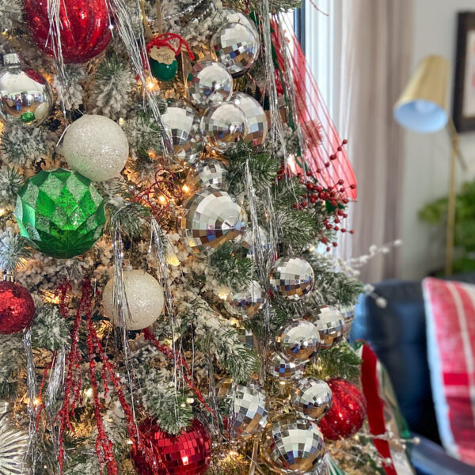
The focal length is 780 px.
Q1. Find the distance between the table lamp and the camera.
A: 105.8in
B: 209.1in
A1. A: 105.8in

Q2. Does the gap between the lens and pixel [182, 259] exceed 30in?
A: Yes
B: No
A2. A: Yes

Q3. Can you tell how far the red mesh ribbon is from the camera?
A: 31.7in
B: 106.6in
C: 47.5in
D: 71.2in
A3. C: 47.5in

